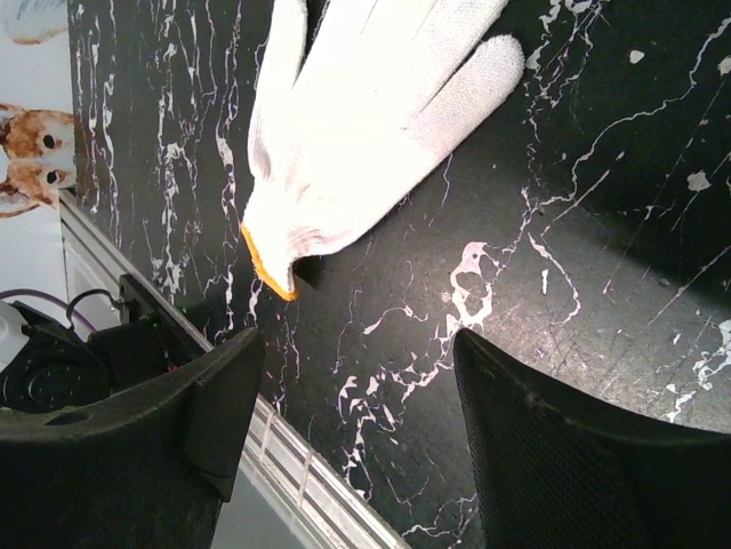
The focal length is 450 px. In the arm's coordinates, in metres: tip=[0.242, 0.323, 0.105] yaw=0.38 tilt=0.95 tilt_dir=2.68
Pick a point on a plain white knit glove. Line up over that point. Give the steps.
Plain white knit glove: at (354, 125)
Going straight down, the gripper lands at: (487, 292)
Offset right in the picture ≈ -0.076 m
Offset up in the picture ≈ 0.081 m
Picture right, in the arm's axes = (cos(yaw), sin(yaw)) = (cos(0.38), sin(0.38)) = (0.929, 0.371)
Picture up, in the arm's axes = (-sin(yaw), cos(yaw)) = (-0.371, 0.929)
Move = offset right × picture right + offset up × picture up = -0.076 × (0.929, 0.371) + 0.081 × (-0.371, 0.929) = (-0.101, 0.047) m
Target = tip + move = (0.242, 0.323) + (-0.101, 0.047) = (0.141, 0.370) m
Length of the move = √((-0.101)² + 0.047²) = 0.111 m
Lined up before the move (within 0.02 m)? 0.111 ≥ 0.02, so no
